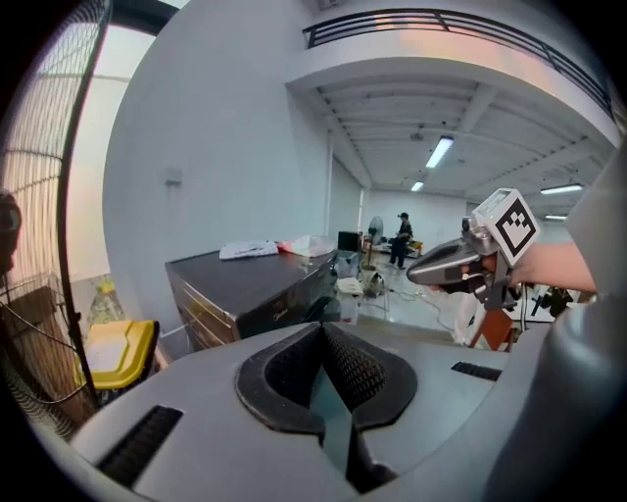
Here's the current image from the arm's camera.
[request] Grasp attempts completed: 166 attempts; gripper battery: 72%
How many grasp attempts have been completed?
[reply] 166 grasp attempts have been completed.
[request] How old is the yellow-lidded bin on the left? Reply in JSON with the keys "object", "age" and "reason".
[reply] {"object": "yellow-lidded bin", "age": null, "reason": "The photo doesn't show how old it is."}
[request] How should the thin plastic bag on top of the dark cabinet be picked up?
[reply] Pinch a loose fold of it gently and lift slowly so that it doesn't tear or spill anything inside.
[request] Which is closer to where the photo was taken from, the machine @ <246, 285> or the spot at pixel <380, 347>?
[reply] the spot at pixel <380, 347>
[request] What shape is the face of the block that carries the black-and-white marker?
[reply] It is a flat square.
